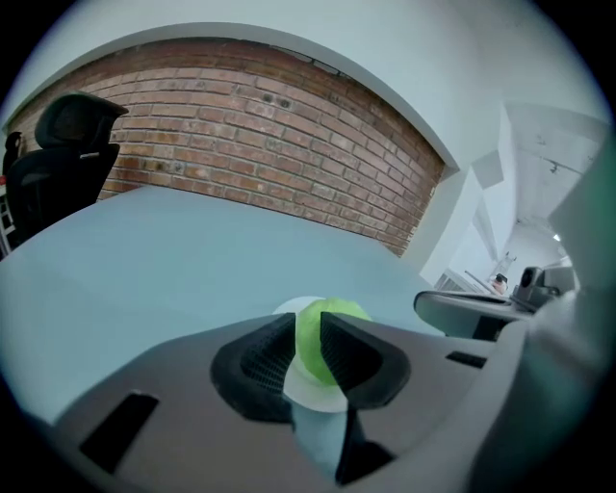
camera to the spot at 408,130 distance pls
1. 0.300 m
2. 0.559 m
2. 0.559 m

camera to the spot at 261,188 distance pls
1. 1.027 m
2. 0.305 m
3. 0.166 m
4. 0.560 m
4. 0.560 m

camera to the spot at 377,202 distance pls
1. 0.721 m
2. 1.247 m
1. 0.721 m

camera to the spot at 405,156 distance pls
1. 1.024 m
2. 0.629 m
2. 0.629 m

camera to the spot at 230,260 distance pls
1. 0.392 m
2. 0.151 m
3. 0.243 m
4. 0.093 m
3. 0.243 m

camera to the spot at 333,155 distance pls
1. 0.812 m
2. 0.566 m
2. 0.566 m

